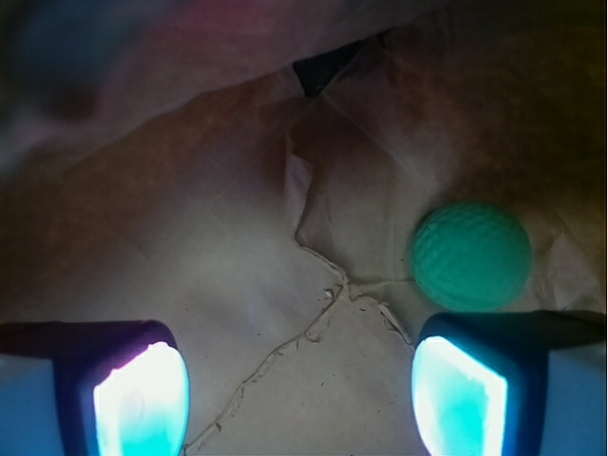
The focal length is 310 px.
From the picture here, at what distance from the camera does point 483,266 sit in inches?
3.81

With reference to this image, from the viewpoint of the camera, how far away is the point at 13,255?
93 millimetres

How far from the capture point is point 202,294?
0.415 ft

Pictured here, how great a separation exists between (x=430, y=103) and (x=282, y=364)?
0.12 meters

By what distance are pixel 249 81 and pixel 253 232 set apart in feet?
0.19

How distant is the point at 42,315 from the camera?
0.11 meters

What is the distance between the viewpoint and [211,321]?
12.6 centimetres

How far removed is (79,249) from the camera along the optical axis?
0.11m

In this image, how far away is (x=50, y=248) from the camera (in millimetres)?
100

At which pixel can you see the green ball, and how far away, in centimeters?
[470,256], 9.7 centimeters

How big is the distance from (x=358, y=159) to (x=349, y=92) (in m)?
0.03

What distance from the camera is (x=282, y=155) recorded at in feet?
0.42

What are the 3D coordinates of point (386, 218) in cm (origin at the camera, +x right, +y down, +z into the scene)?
(4.0, -0.6, 12.9)

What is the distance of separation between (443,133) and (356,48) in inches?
1.77

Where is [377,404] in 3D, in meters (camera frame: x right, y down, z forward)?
(0.036, 0.070, 0.124)
